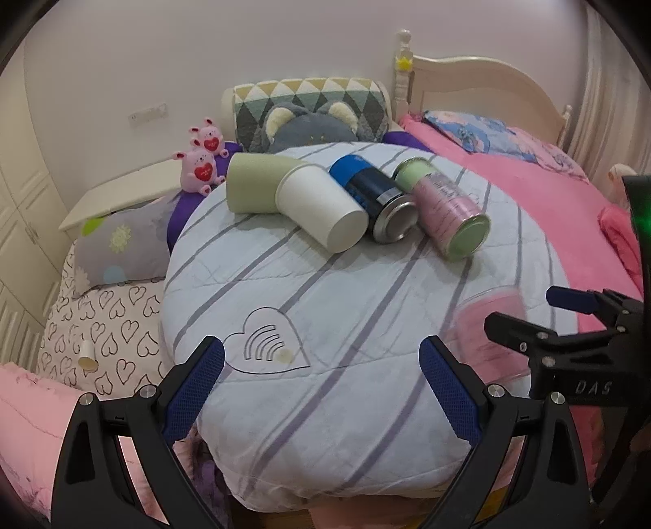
Input: Looking at the white paper cup at (310, 197), how wide is it?
Output: 5.8 cm
Input: Looking at this picture, how long is the white paper cup at (310, 197)?
Output: 10.4 cm
Input: Of the headboard at (487, 87) and the dark blue can at (392, 210), which sits deeper in the scene?
Output: The headboard
